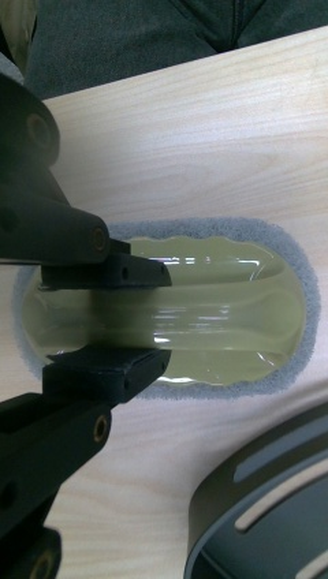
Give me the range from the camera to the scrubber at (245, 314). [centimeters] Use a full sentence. The scrubber at (245, 314) sits 9.1 centimeters from the camera.
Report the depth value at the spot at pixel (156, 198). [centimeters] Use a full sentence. From where the picture was taken, the spot at pixel (156, 198) is about 18.3 centimeters away.
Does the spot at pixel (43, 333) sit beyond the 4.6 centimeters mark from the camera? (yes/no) Yes
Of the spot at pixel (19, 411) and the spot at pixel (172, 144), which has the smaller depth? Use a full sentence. In the depth comparison of the spot at pixel (19, 411) and the spot at pixel (172, 144), the closer one is the spot at pixel (19, 411).
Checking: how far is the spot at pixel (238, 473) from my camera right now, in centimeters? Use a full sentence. From where the picture was taken, the spot at pixel (238, 473) is about 15.0 centimeters away.
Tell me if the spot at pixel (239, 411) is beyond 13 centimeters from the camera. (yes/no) Yes
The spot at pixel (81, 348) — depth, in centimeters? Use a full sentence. Measured from the camera, the spot at pixel (81, 348) is 9.3 centimeters away.
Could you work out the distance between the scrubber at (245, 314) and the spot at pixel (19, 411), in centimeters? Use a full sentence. Between the scrubber at (245, 314) and the spot at pixel (19, 411), the distance is 6.6 centimeters.
